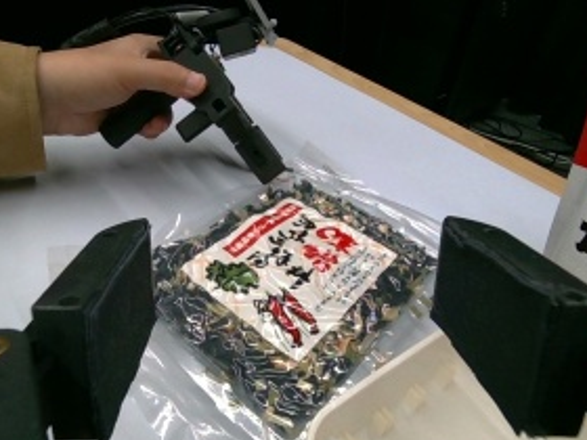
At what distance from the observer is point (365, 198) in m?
0.39

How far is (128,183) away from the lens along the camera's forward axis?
15.25 inches

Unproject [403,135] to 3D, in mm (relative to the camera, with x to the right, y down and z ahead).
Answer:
(118, -92, 504)

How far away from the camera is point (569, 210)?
0.26 meters

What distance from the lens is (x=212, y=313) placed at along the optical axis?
0.902 feet

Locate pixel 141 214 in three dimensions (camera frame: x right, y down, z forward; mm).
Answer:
(-122, -4, 358)

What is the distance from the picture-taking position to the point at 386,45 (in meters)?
1.64

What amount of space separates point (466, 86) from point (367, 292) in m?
1.63

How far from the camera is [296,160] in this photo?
0.44 m

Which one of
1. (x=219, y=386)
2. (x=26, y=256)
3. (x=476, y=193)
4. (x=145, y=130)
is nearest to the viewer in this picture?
(x=219, y=386)

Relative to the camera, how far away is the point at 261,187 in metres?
0.40

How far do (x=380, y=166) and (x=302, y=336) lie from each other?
0.23 meters

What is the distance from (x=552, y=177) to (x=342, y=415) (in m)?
0.41

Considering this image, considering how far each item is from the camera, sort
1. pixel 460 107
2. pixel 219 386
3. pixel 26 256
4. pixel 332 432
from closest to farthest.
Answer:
pixel 332 432
pixel 219 386
pixel 26 256
pixel 460 107

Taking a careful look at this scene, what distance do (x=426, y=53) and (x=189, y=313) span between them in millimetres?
1583

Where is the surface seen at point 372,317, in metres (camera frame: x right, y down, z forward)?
(0.048, 0.061, 0.290)

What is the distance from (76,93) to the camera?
1.064ft

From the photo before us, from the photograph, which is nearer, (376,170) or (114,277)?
(114,277)

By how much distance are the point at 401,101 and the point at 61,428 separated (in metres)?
0.59

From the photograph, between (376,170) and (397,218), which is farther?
(376,170)

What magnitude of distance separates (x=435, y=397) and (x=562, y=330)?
210 millimetres

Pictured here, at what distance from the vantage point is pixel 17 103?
0.31 m

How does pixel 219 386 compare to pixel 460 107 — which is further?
pixel 460 107
